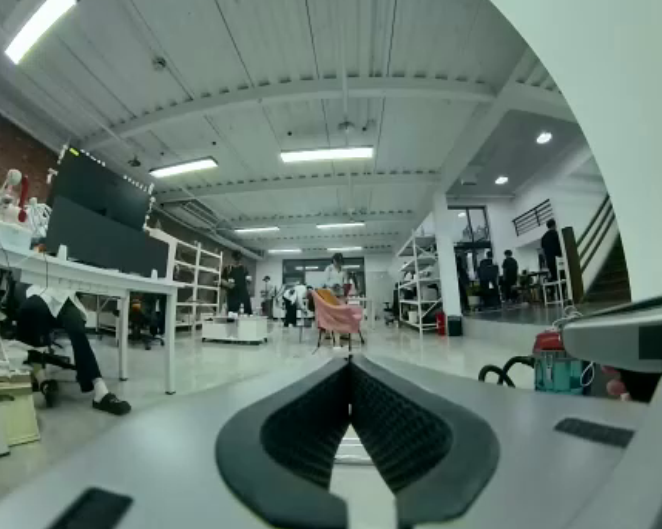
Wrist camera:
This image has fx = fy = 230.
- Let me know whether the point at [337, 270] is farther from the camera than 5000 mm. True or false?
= false
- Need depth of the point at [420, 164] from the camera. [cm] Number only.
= 358.5
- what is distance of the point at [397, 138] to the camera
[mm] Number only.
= 2946
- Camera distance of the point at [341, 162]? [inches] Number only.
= 142.5
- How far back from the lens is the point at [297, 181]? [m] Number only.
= 4.053
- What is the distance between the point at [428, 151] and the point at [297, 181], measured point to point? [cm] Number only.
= 232.8
